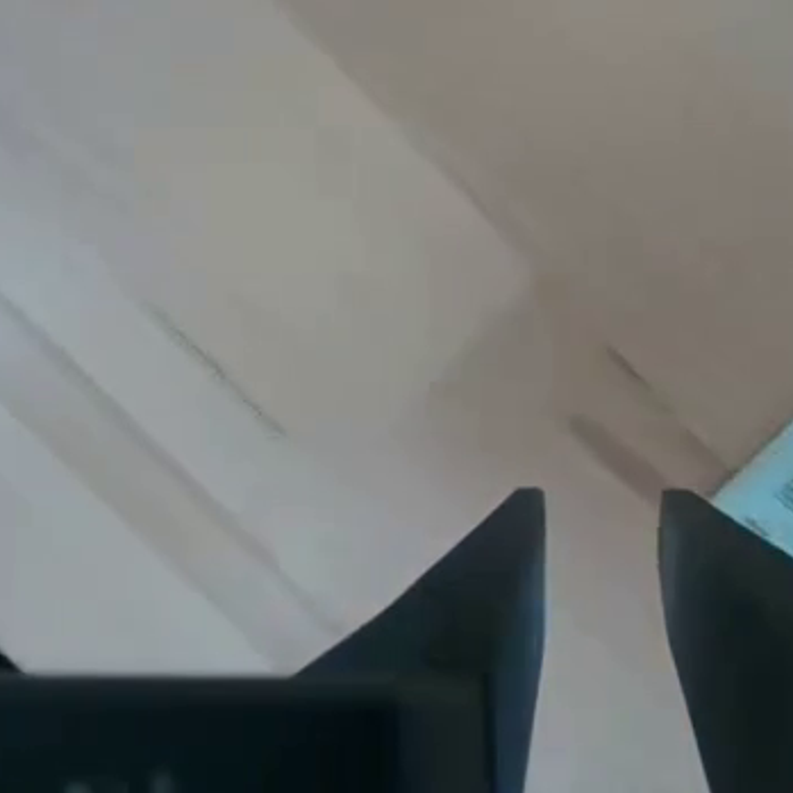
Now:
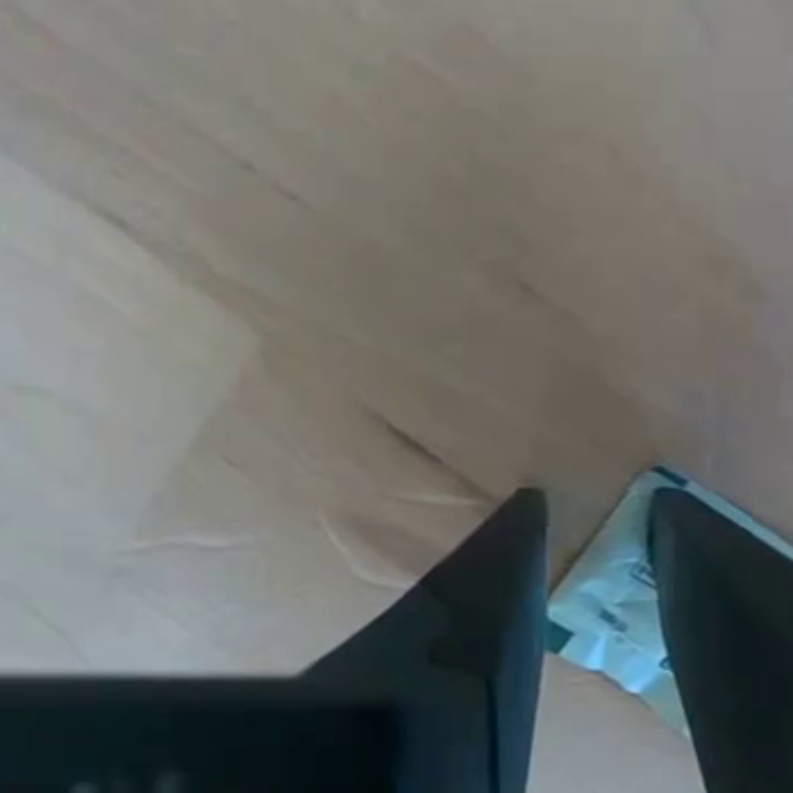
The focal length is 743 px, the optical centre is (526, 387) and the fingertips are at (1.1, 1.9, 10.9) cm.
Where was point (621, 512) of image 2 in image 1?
[779, 443]
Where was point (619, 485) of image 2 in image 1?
[779, 421]
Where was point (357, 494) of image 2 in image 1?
[591, 405]
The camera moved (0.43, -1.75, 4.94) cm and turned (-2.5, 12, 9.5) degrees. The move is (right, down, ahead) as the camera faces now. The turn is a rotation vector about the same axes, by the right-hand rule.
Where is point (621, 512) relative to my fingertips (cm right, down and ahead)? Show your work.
In image 1: (779, 443)
Lens distortion: small
Corrected for the turn = (779, 443) rotated by (2.5, -12, -9.5) degrees = (618, 381)
Parallax in y = 381 - 512 = -131 px
Pixels from centre = 381 - 387 = -6 px
Depth = (focal length * move down - pixels from centre * move ahead) / parallax = (743 * (-1.75) - (-6) * 4.94) / (-131) = (-1300.25 - (-29.64)) / (-131) = -1270.61 / (-131) = 9.7 cm
Right of the camera = (x - centre x) * depth / focal length = (621 - 526) * 9.7 / 743 = 1.2 cm
Down from the camera = (y - centre y) * depth / focal length = (512 - 387) * 9.7 / 743 = 1.6 cm
From the fingertips = (right, down, depth) - fingertips = (1.2, 1.6, 9.7) - (1.1, 1.9, 10.9) = (0.1, -0.3, -1.2) cm
Between the fingers? yes
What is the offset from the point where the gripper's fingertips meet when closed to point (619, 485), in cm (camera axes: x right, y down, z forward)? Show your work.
In image 1: (779, 421)
Lens distortion: small
Corrected for the turn = (779, 421) rotated by (2.5, -12, -9.5) degrees = (615, 360)
Parallax in y = 360 - 485 = -125 px
Pixels from centre = 360 - 387 = -27 px
Depth = (focal length * move down - pixels from centre * move ahead) / parallax = (743 * (-1.75) - (-27) * 4.94) / (-125) = (-1300.25 - (-133.38)) / (-125) = -1166.87 / (-125) = 9.3 cm
Right of the camera = (x - centre x) * depth / focal length = (619 - 526) * 9.3 / 743 = 1.2 cm
Down from the camera = (y - centre y) * depth / focal length = (485 - 387) * 9.3 / 743 = 1.2 cm
From the fingertips = (right, down, depth) - fingertips = (1.2, 1.2, 9.3) - (1.1, 1.9, 10.9) = (0.1, -0.7, -1.6) cm
Between the fingers? maybe
